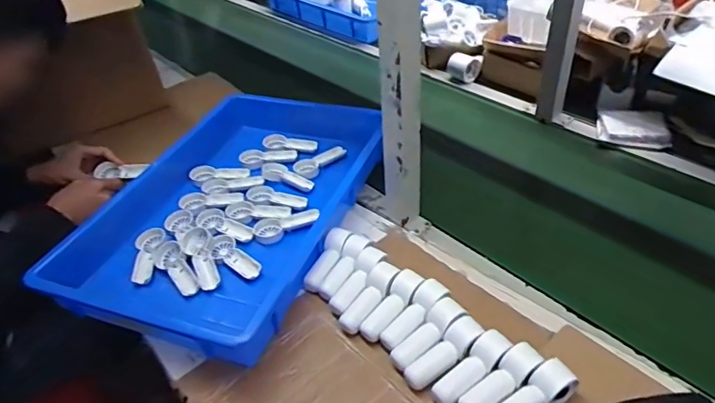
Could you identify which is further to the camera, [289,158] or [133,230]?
[289,158]

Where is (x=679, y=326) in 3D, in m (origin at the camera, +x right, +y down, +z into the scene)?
(0.568, 0.220, 0.873)

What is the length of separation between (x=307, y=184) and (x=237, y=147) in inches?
7.71

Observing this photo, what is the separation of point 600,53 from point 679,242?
1.433 ft

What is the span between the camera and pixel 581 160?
97.1 centimetres

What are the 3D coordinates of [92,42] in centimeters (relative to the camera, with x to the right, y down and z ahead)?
(-48.3, -28.9, 90.4)

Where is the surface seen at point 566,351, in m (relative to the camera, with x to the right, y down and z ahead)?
(0.254, 0.183, 0.603)

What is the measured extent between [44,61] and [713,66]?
109.1 centimetres

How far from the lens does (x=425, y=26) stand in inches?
47.13

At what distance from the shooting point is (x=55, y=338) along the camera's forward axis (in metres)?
0.96

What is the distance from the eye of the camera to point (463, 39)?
121.9cm

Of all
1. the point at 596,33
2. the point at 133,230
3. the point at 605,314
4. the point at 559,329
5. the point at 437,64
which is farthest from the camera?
the point at 437,64

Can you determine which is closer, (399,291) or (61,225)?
(399,291)

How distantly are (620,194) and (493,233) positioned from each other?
0.26 metres

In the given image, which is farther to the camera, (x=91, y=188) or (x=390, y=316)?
(x=91, y=188)

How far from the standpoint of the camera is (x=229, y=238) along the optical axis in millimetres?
795

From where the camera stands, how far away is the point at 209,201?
0.88m

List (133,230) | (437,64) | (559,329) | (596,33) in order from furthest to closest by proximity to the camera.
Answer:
(437,64), (596,33), (133,230), (559,329)

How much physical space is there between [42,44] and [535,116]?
92.2 cm

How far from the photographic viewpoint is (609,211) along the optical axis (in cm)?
95.9

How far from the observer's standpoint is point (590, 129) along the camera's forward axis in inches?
39.35

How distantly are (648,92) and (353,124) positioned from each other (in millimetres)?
605

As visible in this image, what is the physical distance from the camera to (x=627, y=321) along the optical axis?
907mm
